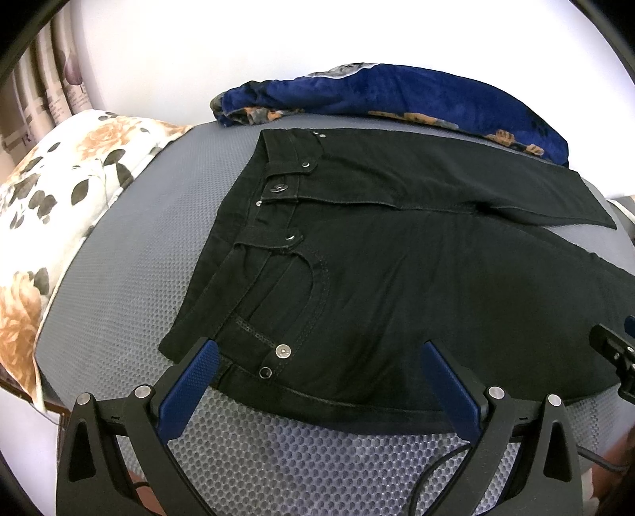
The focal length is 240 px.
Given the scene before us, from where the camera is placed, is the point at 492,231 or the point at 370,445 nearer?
the point at 370,445

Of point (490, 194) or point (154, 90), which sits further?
point (154, 90)

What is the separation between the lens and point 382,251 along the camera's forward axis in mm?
196

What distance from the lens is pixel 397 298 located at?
171 millimetres

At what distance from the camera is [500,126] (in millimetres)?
311

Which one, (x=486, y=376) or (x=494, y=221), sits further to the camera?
(x=494, y=221)

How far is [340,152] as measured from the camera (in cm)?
28.7

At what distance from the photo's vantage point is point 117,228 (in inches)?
10.36

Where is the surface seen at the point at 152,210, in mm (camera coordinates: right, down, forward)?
(-228, -78, 273)

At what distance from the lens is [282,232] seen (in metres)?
0.209

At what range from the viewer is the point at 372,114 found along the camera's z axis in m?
0.382

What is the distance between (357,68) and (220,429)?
517mm

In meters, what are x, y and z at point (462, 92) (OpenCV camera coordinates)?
(0.262, -0.317, 0.299)

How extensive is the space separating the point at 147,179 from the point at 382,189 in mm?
390

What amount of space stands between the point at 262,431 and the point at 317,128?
1.381ft

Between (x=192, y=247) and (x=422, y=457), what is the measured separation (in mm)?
265

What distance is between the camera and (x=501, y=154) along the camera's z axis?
318 mm

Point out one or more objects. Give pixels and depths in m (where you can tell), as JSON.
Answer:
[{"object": "blue fleece blanket", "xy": [397, 95], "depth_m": 0.329}, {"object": "floral pillow", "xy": [51, 206]}]
